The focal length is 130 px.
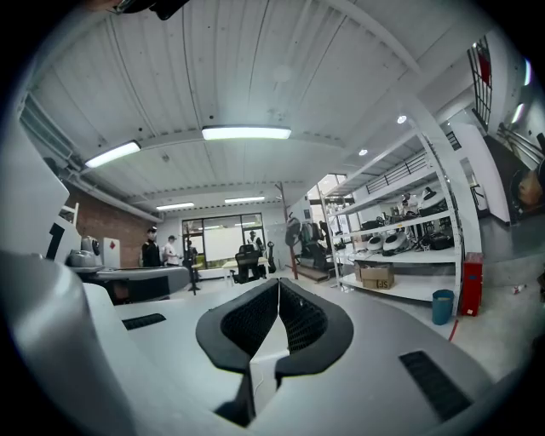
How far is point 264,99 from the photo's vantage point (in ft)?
4.258

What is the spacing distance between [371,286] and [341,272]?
92.7 cm

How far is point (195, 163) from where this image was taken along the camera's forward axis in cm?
224.5

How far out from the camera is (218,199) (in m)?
4.260

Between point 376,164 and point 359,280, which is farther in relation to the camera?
point 359,280

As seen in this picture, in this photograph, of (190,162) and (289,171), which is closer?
(190,162)

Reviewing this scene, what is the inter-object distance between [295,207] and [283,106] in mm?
4448

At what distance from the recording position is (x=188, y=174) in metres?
2.521

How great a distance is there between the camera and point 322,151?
2.540m

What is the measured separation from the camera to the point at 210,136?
4.450 feet

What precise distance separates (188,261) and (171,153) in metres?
2.122

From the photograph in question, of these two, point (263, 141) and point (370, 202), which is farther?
point (263, 141)

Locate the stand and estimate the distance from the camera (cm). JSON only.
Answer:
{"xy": [286, 215], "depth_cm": 127.7}

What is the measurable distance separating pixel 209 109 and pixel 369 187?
7.933 m

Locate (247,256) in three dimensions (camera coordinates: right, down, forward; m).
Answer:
(-0.596, 0.771, 2.419)

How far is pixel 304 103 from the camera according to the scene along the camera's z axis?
1418mm

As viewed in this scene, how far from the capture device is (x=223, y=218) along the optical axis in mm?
5075

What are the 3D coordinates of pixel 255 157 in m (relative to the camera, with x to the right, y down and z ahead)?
(-0.452, -1.250, 2.485)
